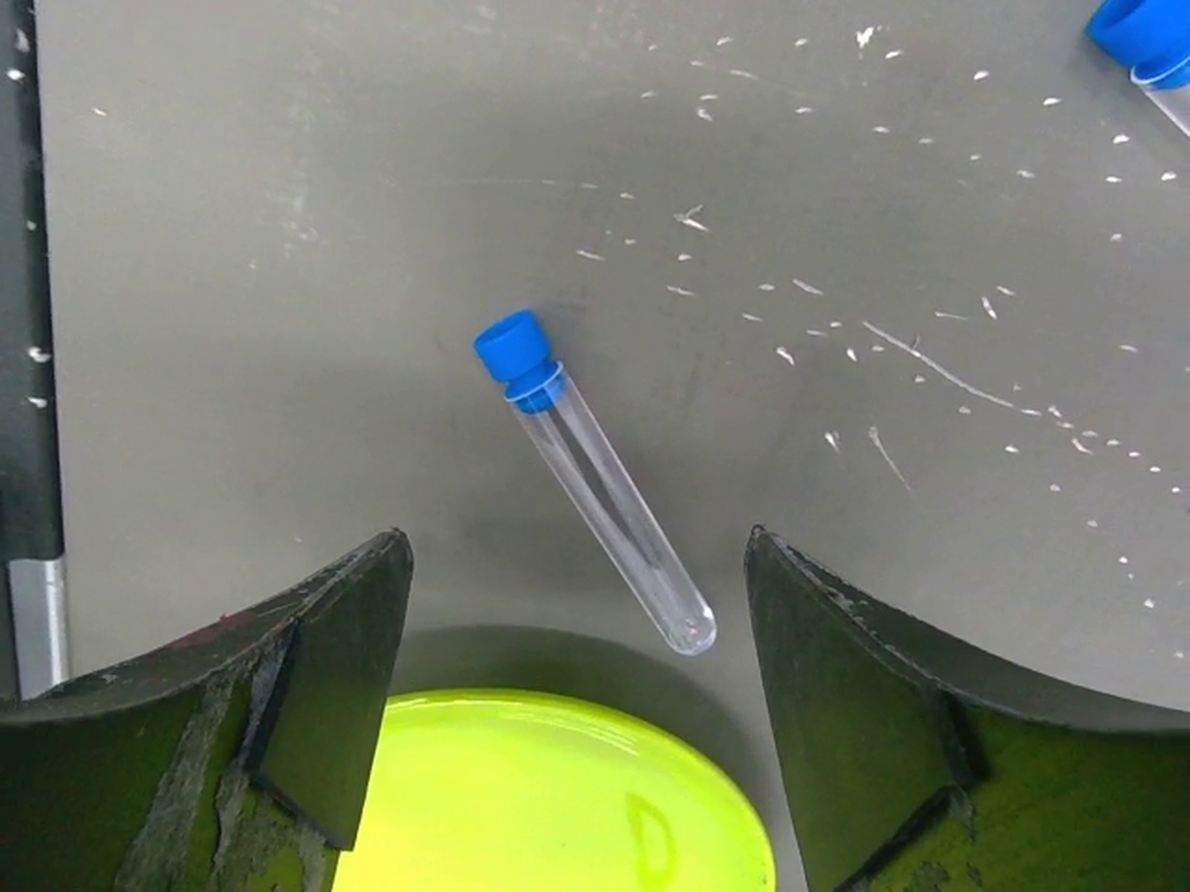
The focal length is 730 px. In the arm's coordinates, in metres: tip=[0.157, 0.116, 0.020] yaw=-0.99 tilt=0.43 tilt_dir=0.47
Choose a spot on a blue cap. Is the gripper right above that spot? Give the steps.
Blue cap: pixel (514, 344)
Where the gripper would land: (574, 518)
Gap right in the picture: about -0.012 m
Gap up in the picture: about 0.042 m
Picture right, in the arm's axes = (cos(yaw), sin(yaw)) = (cos(-0.99), sin(-0.99)) = (0.549, -0.836)
Picture up, in the arm's axes = (-sin(yaw), cos(yaw)) = (0.836, 0.549)
Move = gap right * picture right + gap up * picture up = -0.012 * (0.549, -0.836) + 0.042 * (0.836, 0.549) = (0.029, 0.033) m
New position = tip + move = (0.157, 0.116) + (0.029, 0.033) = (0.186, 0.149) m
Distance to move = sqrt(0.029^2 + 0.033^2) = 0.044 m
Lined up (within 0.02 m)? 0.044 >= 0.02, so no
